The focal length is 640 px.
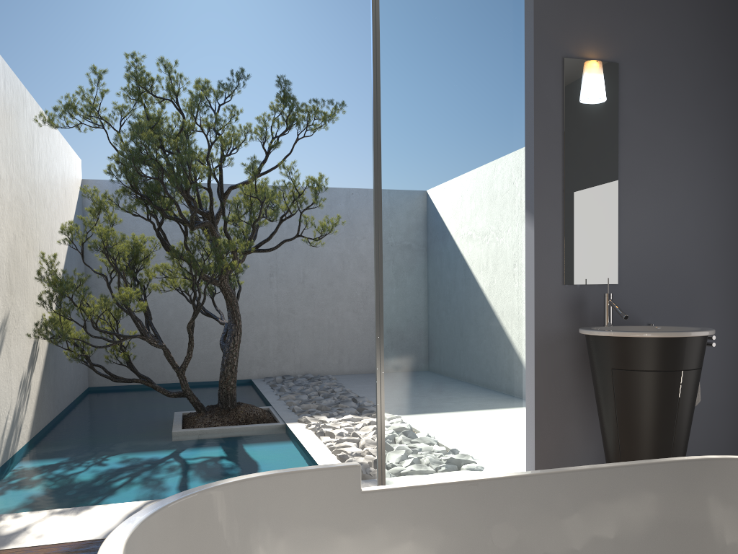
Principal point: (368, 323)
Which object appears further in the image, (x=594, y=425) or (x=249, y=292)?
(x=249, y=292)

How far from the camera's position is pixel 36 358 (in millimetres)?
5635

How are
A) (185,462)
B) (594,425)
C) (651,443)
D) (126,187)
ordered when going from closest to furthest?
(651,443) < (594,425) < (185,462) < (126,187)

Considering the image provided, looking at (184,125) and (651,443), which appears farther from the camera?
(184,125)

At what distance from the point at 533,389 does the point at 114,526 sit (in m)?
2.36

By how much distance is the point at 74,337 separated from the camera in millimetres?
5889

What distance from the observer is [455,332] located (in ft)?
11.8

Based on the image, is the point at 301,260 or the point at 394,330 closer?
the point at 394,330

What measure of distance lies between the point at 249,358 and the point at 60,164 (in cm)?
349

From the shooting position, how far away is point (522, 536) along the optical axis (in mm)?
1833

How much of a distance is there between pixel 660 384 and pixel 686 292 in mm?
1071

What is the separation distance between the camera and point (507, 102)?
142 inches

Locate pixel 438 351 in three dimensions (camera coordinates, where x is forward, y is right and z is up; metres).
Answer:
(3.56, 0.39, -0.16)

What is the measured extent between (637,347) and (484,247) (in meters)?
1.00

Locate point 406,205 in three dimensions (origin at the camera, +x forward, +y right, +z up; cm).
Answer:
(348, 21, 64)

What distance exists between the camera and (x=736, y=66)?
3906 mm

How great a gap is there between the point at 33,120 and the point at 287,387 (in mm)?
4173

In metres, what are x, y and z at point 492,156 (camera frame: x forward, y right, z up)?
(3.61, 0.70, 0.95)

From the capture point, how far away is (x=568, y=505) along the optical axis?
1879 millimetres

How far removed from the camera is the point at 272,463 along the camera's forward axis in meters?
4.67

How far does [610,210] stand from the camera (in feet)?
12.1

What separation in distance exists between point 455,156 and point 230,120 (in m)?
2.56

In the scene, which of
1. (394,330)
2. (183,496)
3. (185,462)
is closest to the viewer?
(183,496)
